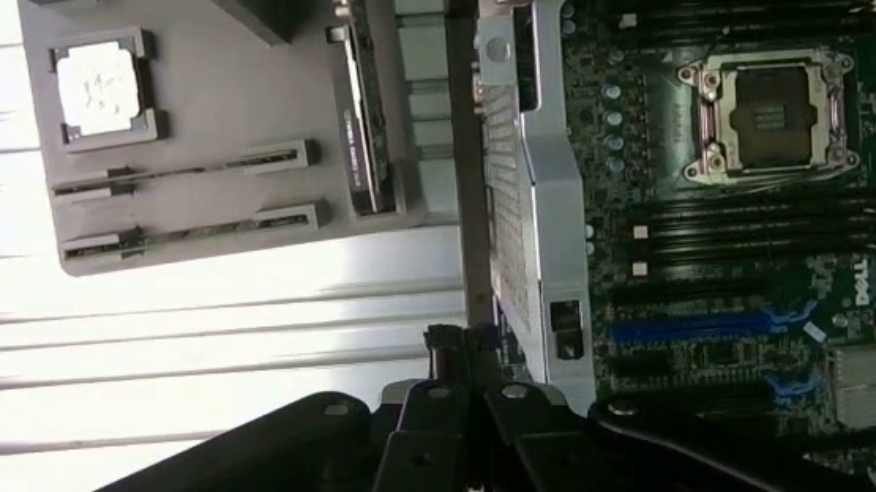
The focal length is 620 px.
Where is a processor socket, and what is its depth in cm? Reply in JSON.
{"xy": [771, 109], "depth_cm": 35.3}
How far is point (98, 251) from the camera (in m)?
0.34
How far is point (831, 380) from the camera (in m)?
0.36
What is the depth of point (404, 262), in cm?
36.9
